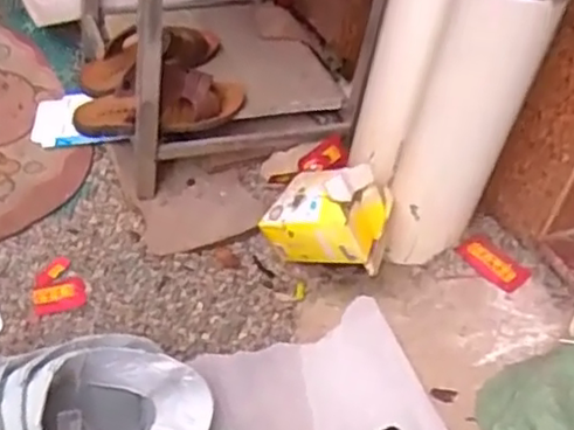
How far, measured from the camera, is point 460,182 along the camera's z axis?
927 mm

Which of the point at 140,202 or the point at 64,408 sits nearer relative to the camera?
the point at 64,408

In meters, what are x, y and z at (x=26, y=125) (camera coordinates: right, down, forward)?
(-0.421, -0.145, 1.189)

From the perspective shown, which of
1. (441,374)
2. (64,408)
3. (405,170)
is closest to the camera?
(64,408)

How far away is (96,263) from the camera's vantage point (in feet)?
3.284

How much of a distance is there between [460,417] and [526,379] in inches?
3.22

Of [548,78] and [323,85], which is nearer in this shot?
[548,78]

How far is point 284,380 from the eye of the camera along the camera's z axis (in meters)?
0.875

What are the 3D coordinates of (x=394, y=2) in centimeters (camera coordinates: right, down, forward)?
(12.9, -25.6, 93.9)

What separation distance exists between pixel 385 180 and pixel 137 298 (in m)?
0.363

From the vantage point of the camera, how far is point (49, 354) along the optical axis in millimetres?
737

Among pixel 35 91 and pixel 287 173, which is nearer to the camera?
pixel 287 173

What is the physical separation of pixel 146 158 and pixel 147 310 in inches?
8.70

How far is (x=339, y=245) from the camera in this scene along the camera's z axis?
0.934m

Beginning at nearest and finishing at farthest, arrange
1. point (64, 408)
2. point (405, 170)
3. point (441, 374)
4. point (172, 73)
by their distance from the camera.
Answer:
point (64, 408)
point (441, 374)
point (405, 170)
point (172, 73)

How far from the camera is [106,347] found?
779 mm

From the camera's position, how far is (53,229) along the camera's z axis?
1.039m

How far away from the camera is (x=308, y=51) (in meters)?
1.259

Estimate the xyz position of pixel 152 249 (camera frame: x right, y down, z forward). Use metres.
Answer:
(-0.186, 0.047, 1.019)

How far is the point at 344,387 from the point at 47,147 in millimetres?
614

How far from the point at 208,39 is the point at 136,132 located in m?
0.245

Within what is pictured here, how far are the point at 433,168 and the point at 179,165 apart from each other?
0.388 metres

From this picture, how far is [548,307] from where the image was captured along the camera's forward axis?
0.914 metres
